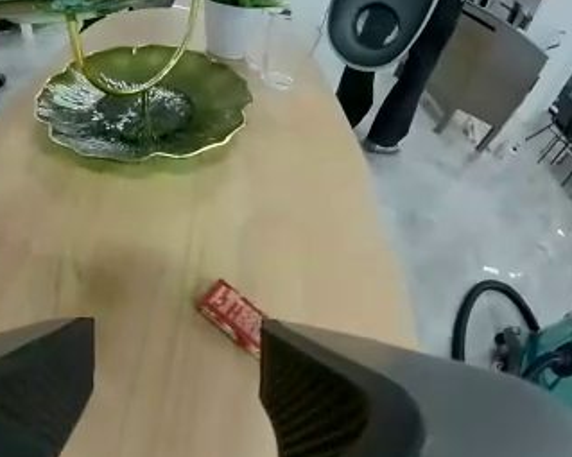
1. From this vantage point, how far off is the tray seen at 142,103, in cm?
Approximately 26.8 cm.
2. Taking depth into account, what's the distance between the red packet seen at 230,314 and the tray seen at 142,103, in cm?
They're about 25.9 cm apart.
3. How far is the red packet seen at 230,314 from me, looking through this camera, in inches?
Close to 7.2 in.
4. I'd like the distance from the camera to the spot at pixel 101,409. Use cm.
Somewhere near 12.8 cm.
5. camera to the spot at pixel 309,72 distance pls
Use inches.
19.1 in from the camera.
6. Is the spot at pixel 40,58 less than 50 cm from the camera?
no
